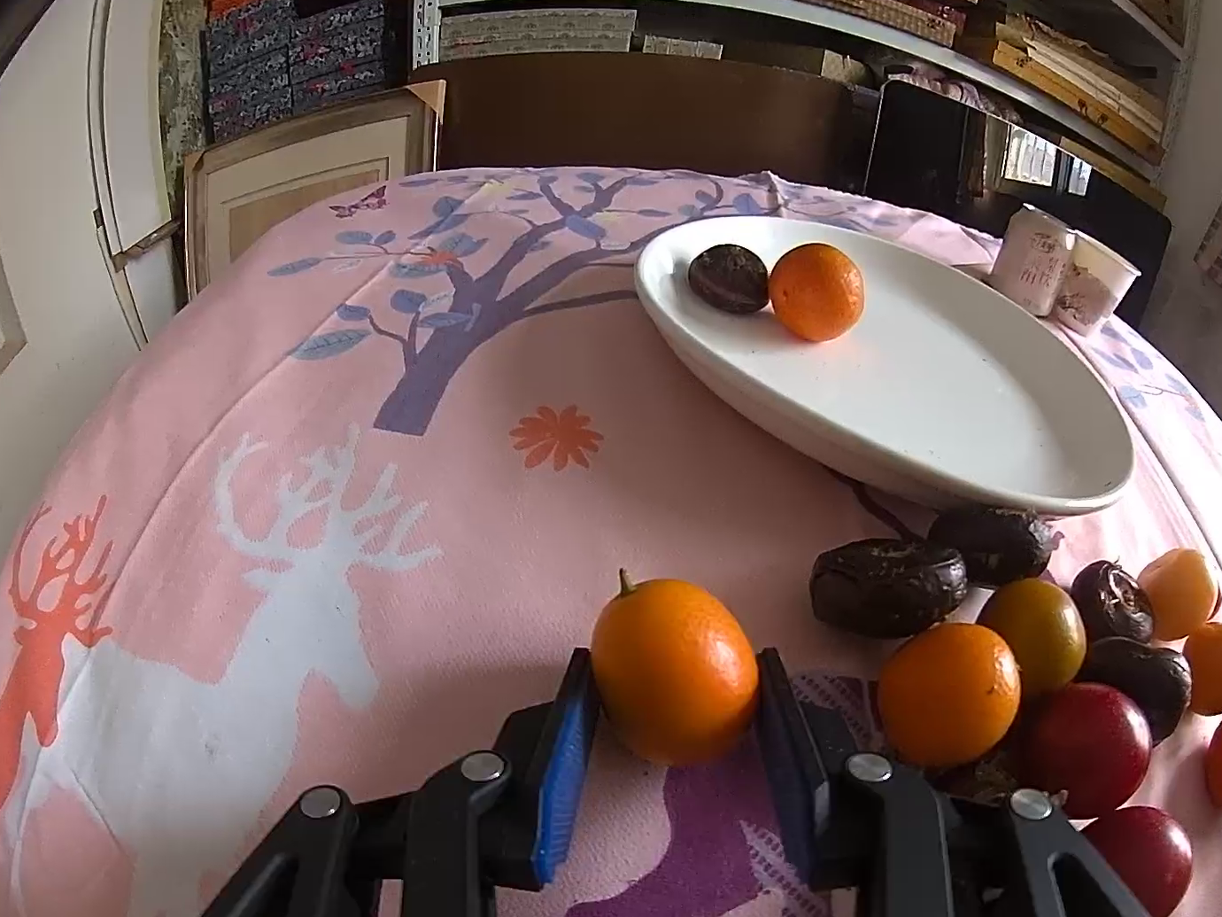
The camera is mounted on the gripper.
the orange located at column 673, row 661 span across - 3.3 cm.
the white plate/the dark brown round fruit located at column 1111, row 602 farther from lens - The white plate.
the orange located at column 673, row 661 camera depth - 9.7 cm.
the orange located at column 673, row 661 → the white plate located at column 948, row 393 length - 21.5 cm.
